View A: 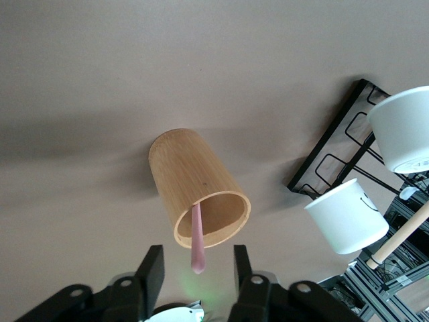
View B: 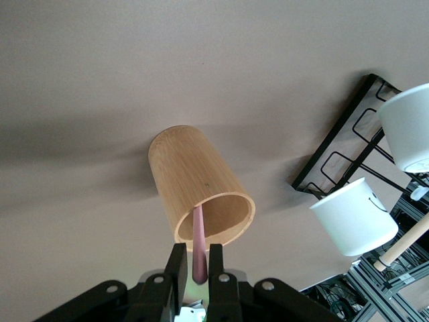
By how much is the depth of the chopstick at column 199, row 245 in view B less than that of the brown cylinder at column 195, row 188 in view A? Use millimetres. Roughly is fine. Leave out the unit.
71
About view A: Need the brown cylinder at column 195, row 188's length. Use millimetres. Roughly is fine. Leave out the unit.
142
